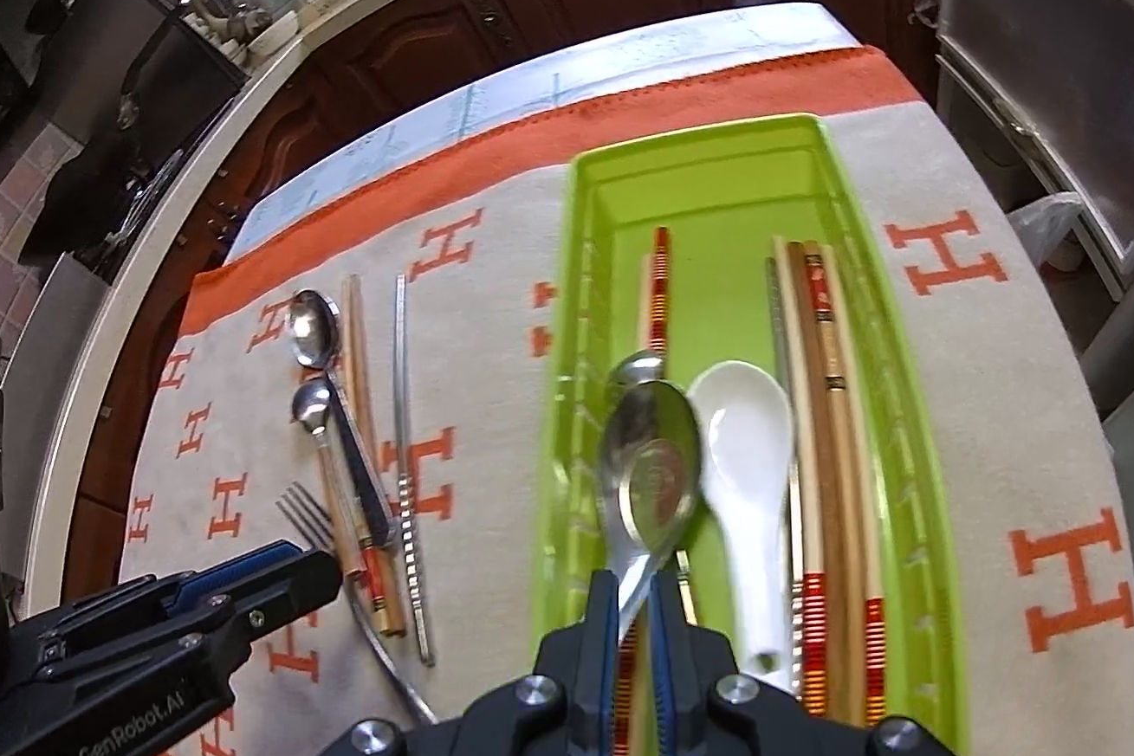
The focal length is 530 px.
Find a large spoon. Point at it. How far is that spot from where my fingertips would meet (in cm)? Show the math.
Where the fingertips would meet: pixel (634, 593), depth: about 12.9 cm
Large spoon: pixel (651, 447), depth: about 17.3 cm
Forward = object depth - fingertip depth = 17.3 - 12.9 = 4.4 cm
Right of the fingertips: about 0.6 cm
Down from the fingertips: about -3.6 cm
Distance = sqrt(forward^2 + right^2 + down^2) = sqrt(4.4^2 + 0.6^2 + (-3.6)^2) = 5.7 cm
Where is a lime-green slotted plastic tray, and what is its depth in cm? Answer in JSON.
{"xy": [737, 184], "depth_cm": 22.7}
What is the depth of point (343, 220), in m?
0.352
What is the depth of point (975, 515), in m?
0.155
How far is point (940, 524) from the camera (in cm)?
12.2
